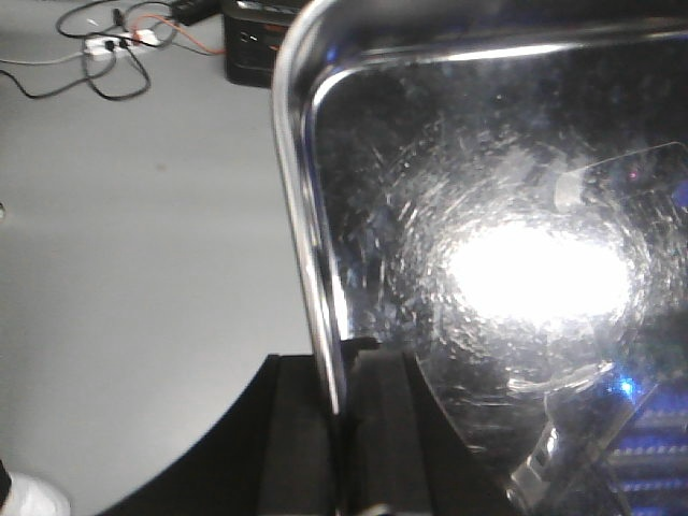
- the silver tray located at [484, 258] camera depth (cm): 16.6
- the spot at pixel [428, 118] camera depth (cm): 16.8
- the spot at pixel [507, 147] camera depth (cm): 17.0
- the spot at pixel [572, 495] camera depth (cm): 16.4
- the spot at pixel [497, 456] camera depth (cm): 16.4
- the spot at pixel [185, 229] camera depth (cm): 141.6
